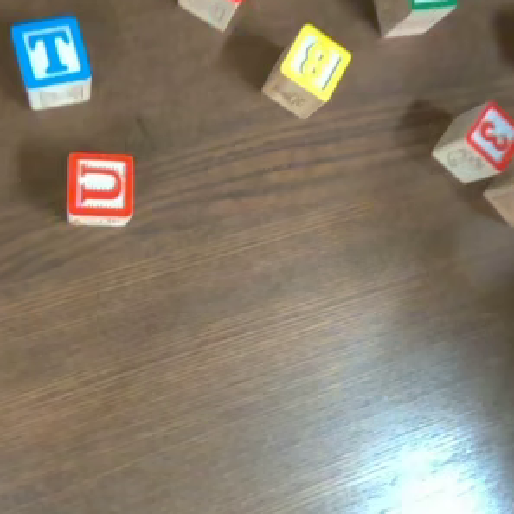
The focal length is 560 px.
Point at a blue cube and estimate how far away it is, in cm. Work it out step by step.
Pixel: (52, 56)
Endpoints: (20, 70), (86, 54)
Size in pixels = sqrt((86 - 20)^2 + (70 - 54)^2) = 68 px
Actual size: about 3.1 cm
Distance from the camera = focal length * actual size / size in pixels = 560 * 3.1 / 68 = 25.5 cm
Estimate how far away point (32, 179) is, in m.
0.29
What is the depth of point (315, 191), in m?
0.32
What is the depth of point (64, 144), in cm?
29.2
